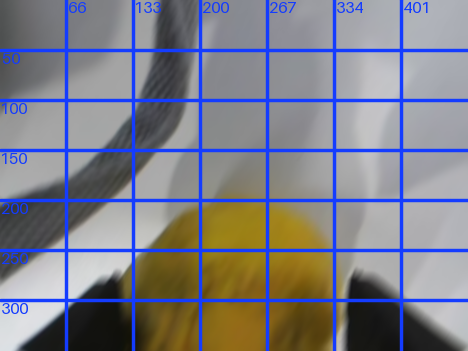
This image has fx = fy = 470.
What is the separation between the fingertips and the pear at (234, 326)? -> Around 0.6 inches to the pear at (234, 326).
